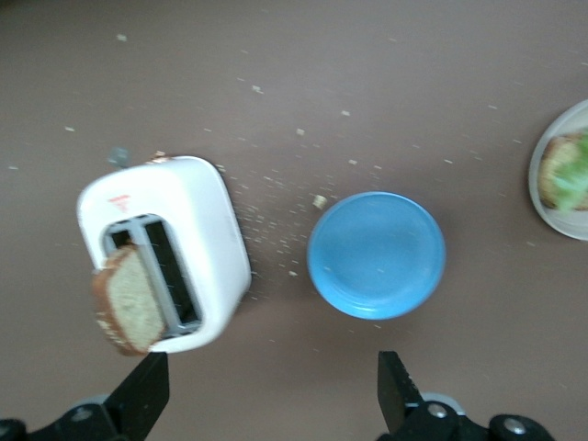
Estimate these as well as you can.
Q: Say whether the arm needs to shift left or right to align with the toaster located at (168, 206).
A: left
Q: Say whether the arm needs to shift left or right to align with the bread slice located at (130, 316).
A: left
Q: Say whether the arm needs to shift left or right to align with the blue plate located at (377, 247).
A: right
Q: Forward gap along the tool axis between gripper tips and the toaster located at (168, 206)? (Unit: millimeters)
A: 222
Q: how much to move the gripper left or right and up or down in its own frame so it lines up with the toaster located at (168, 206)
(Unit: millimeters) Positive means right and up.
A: (-127, 62)
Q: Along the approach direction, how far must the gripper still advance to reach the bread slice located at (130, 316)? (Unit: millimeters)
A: 191
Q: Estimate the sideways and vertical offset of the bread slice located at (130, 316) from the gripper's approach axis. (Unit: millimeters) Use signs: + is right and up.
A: (-160, -48)
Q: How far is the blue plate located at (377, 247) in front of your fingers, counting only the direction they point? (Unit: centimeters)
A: 37.6
